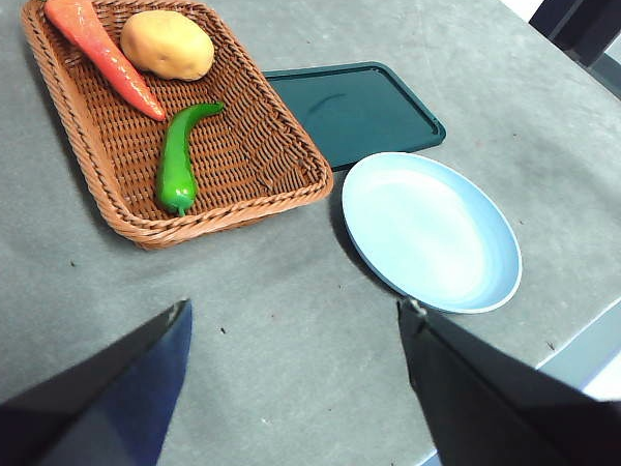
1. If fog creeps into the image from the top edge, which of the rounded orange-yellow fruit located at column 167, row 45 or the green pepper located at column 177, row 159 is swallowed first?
The rounded orange-yellow fruit
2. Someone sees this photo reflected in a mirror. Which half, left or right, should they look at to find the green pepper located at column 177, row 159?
Right
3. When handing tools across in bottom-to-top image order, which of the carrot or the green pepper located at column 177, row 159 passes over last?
The carrot
